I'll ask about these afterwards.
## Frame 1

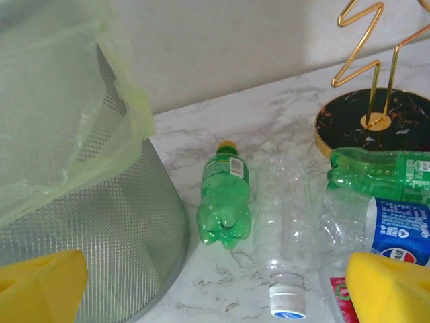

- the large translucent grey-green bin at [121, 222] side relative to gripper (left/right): left
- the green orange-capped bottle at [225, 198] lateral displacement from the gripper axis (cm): right 0.9
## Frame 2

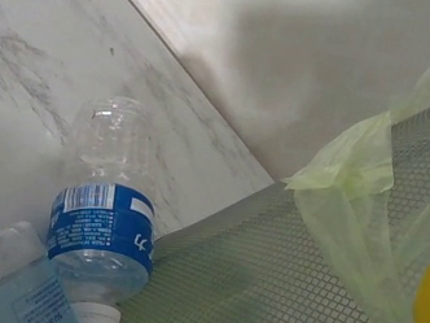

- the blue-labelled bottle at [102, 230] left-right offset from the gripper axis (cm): left 3.2
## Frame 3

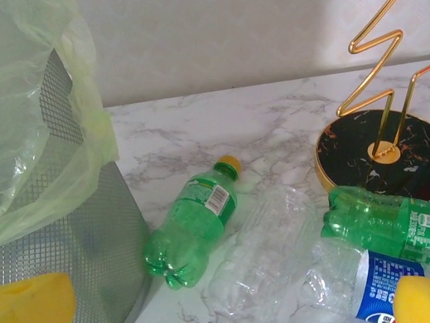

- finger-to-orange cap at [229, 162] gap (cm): 29.6
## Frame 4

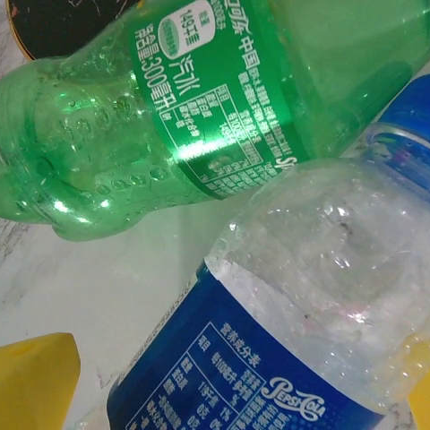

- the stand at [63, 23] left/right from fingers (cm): left 8.0
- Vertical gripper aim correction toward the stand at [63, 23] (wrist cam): up
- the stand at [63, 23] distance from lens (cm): 15.6
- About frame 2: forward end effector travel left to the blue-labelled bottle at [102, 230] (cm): 14.7
